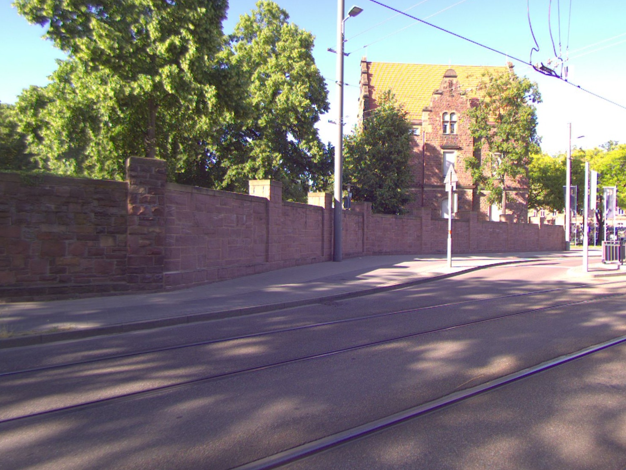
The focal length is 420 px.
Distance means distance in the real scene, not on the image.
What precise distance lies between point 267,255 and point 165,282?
4088mm

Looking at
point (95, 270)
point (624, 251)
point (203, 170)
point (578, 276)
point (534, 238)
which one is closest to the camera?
point (95, 270)

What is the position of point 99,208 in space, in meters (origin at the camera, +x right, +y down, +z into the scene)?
(-4.32, -0.51, 8.83)

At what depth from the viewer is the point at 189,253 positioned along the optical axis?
10.1 m

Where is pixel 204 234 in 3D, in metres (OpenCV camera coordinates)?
(-2.67, -0.01, 10.58)

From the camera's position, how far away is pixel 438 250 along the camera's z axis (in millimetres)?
24971

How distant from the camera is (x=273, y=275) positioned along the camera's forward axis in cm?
1176

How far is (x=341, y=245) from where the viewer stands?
18764mm

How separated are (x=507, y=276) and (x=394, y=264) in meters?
4.08

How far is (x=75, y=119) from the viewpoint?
15341 mm

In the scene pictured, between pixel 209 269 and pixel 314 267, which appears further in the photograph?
pixel 314 267

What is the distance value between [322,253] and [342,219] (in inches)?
107

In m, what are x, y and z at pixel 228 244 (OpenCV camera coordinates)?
(-2.27, 0.24, 11.45)

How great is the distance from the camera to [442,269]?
573 inches

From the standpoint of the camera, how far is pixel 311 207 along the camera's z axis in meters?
15.9

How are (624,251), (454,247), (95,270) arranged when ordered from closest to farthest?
(95,270)
(624,251)
(454,247)

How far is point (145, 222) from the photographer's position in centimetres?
919

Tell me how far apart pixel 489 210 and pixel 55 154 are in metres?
39.5

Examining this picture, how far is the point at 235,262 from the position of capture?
11.6 meters

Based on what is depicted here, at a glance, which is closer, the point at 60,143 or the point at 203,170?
the point at 60,143

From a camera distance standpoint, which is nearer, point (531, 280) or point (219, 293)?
point (219, 293)

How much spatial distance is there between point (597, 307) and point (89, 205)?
10546 mm

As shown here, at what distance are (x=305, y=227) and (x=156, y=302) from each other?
26.6ft
